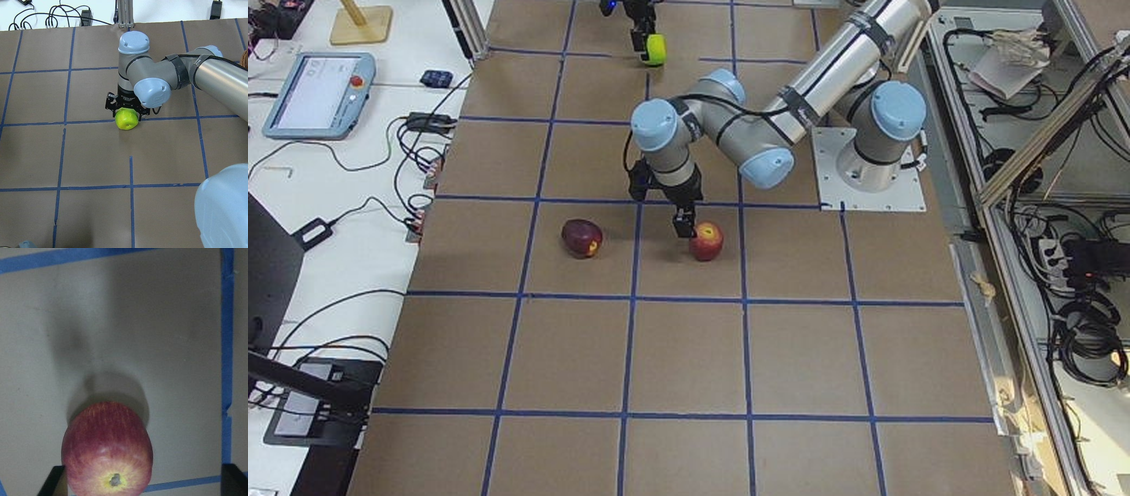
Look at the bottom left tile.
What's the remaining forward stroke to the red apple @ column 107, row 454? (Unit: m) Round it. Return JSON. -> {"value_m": 0.02}
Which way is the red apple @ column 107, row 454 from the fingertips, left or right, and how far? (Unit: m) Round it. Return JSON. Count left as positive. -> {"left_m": 0.02}
